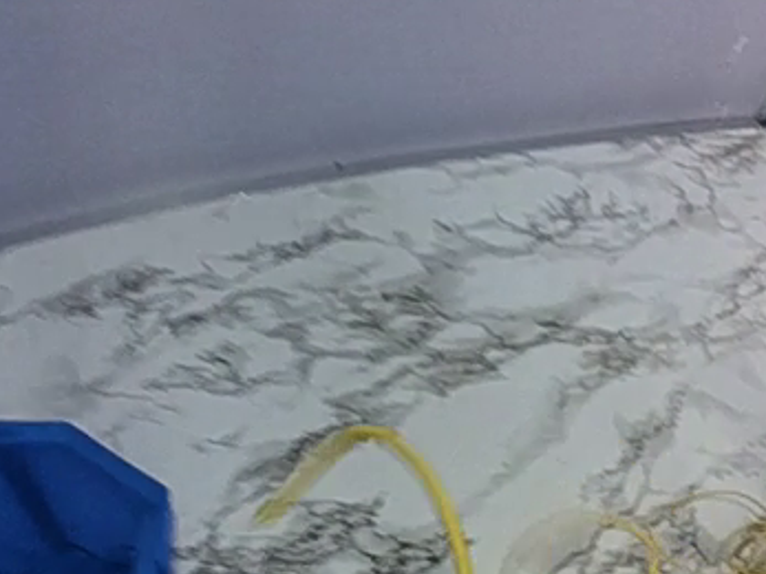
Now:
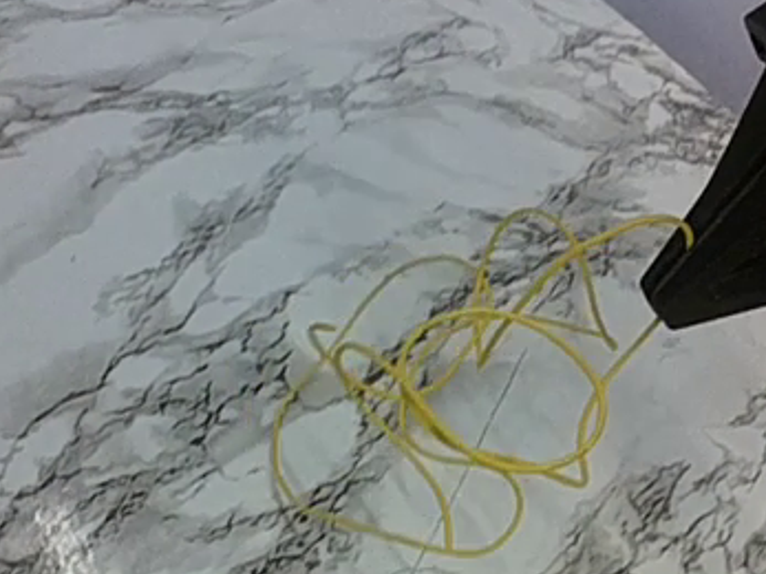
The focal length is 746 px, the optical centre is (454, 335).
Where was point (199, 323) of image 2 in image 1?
[643, 508]
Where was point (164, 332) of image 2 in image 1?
[624, 513]
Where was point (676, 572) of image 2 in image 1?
out of view
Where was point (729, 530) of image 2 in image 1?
out of view
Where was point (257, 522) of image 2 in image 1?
out of view
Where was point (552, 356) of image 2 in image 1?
out of view
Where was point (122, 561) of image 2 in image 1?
out of view
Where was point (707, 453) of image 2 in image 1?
out of view
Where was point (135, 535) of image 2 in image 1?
out of view
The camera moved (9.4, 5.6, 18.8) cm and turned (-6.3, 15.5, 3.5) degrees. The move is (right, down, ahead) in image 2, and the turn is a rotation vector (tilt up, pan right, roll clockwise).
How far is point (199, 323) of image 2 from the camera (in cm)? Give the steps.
In image 1: (643, 508)
Lens distortion: too large to triangulate
Estimated depth ~ 27.0 cm
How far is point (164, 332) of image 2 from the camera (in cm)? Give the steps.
In image 1: (624, 513)
Lens distortion: too large to triangulate
Estimated depth ~ 26.3 cm
